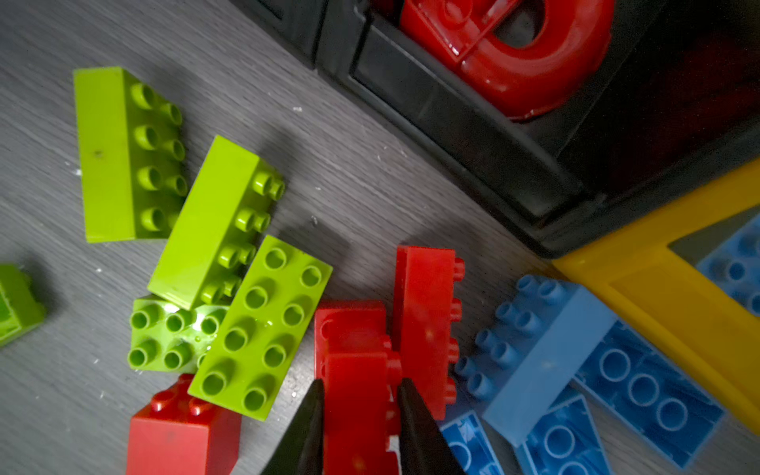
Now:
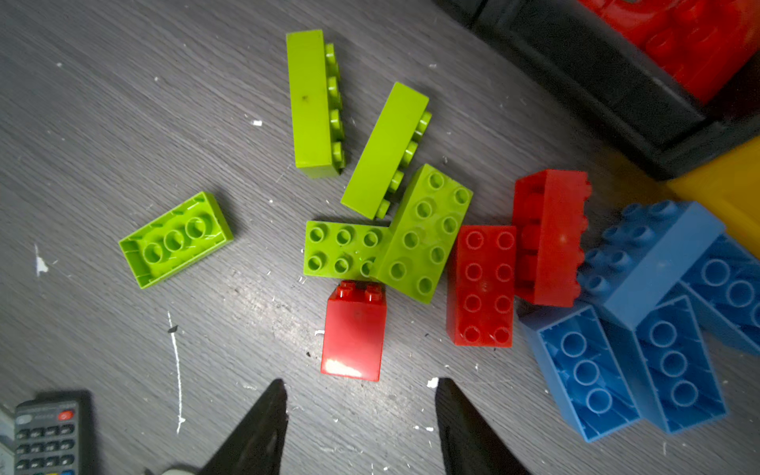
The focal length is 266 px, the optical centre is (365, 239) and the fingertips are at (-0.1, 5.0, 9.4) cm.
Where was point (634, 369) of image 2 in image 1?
out of view
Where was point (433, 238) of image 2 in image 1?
[269, 334]
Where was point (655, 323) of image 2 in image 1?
[550, 429]
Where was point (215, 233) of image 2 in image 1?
[6, 319]
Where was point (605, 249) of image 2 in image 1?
[497, 331]
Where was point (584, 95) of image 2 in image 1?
[450, 161]
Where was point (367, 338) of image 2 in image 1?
[185, 470]
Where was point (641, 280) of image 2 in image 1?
[526, 382]
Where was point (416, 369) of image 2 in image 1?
out of view
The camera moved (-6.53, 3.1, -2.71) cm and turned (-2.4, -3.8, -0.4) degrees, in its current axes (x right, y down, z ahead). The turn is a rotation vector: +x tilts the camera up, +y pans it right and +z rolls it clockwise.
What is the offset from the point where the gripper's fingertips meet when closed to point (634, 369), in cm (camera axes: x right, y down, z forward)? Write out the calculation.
Match in image 1: out of view, so can't triangulate
Depth ≈ 14.5 cm
Right of the camera ≈ 14.8 cm
Down from the camera ≈ 6.7 cm
From the fingertips = (right, down, depth) − fingertips = (14.8, 6.7, 14.5) − (-0.1, 5.0, 9.4) = (14.9, 1.7, 5.1) cm
Between the fingers? no
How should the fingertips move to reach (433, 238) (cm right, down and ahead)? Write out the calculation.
Match in image 1: (269, 334)
Lens distortion: small
With the camera's turn undone = (269, 334) rotated by (2.4, 3.8, 0.4) degrees = (289, 319)
Shift in x = 289 − 433 = -144 px
Pixels from centre = 289 − 365 = -76 px
Depth = (focal length × move right − pixels from centre × move ahead) ÷ shift = (266 × (-6.53) − (-76) × (-2.71)) ÷ (-144) = (-1736.98 − 205.96) ÷ (-144) = -1942.94 ÷ (-144) = 13.5 cm
Right of the camera = (x − centre x) × depth ÷ focal length = (433 − 365) × 13.5 ÷ 266 = 3.5 cm
Down from the camera = (y − centre y) × depth ÷ focal length = (238 − 239) × 13.5 ÷ 266 = -0.1 cm
From the fingertips = (right, down, depth) − fingertips = (3.5, -0.1, 13.5) − (-0.1, 5.0, 9.4) = (3.6, -5.1, 4.1) cm
Between the fingers? no
